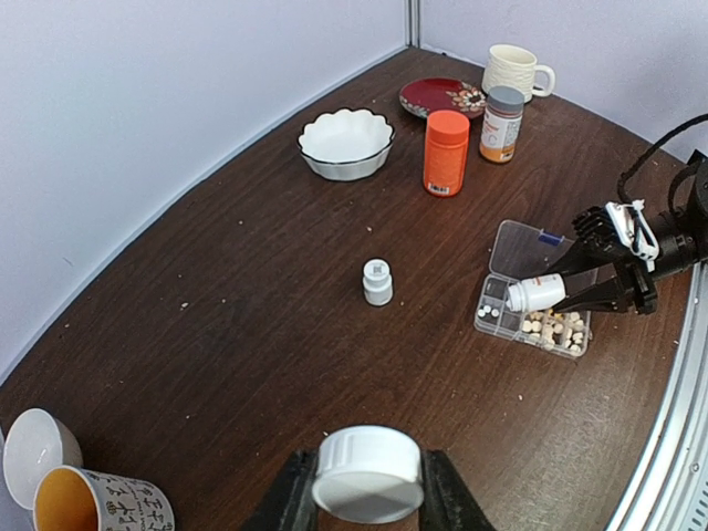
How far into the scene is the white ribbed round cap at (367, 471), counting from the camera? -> 7.8 cm
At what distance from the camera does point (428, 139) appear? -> 42.7 cm
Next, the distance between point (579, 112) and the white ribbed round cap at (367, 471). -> 75.9 cm
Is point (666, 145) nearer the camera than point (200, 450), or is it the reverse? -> point (200, 450)
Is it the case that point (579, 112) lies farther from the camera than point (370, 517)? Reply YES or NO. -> YES
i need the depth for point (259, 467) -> 32.0 cm
